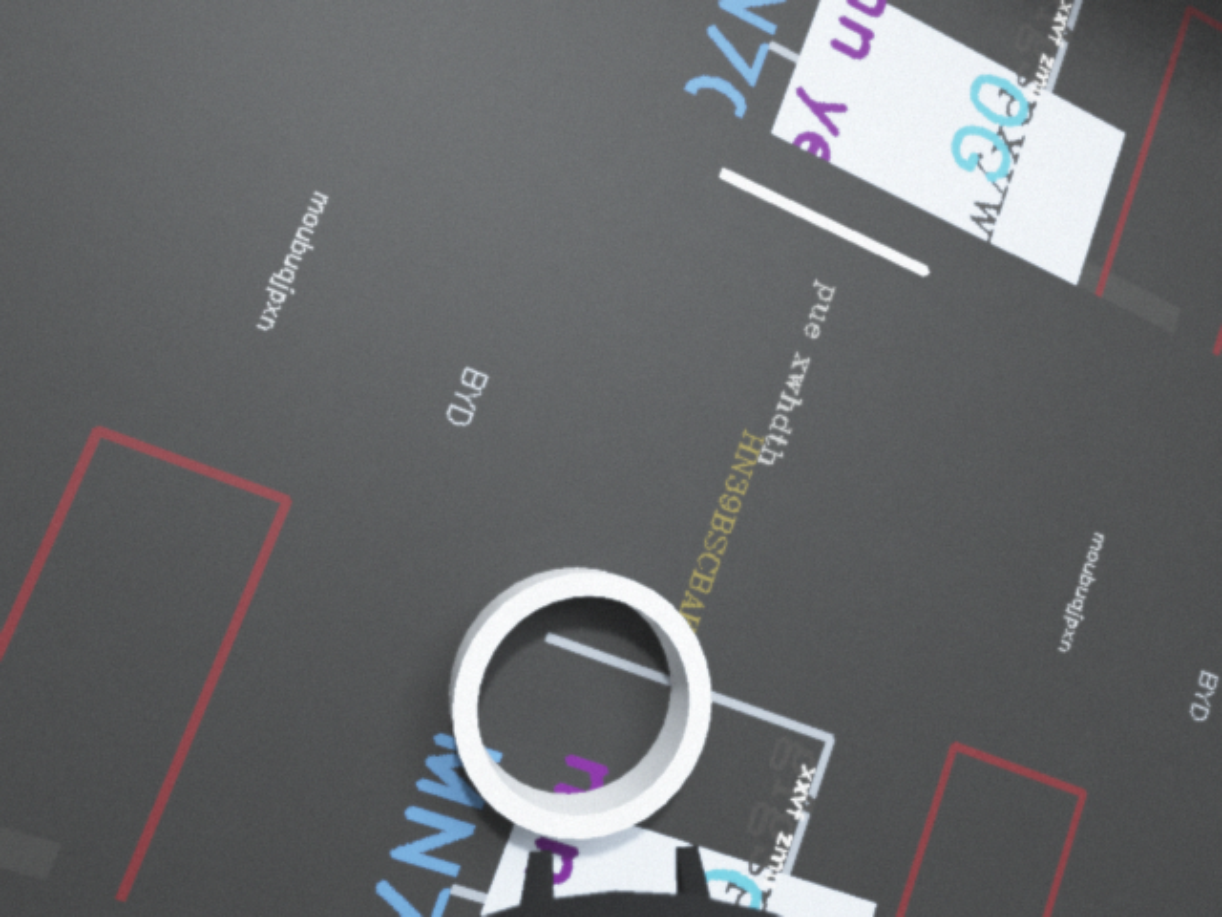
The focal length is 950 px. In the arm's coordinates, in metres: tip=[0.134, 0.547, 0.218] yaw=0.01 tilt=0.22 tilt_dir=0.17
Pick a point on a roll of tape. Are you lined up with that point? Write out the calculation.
Roll of tape: pixel (652, 768)
Going straight down, the gripper lands at: (491, 668)
Offset right in the picture: about 0.057 m
Offset up in the picture: about -0.038 m
Picture right, in the arm's axes = (cos(yaw), sin(yaw)) = (cos(0.01), sin(0.01)) = (1.000, 0.010)
Picture up, in the arm's axes = (-sin(yaw), cos(yaw)) = (-0.010, 1.000)
Move = offset right * picture right + offset up * picture up = 0.057 * (1.000, 0.010) + (-0.038) * (-0.010, 1.000) = (0.057, -0.037) m
Goal = tip + move = (0.134, 0.547) + (0.057, -0.037) = (0.191, 0.510) m
Distance to move = sqrt(0.057^2 + (-0.037)^2) = 0.068 m
Lined up (within 0.02 m)? 0.068 >= 0.02, so no
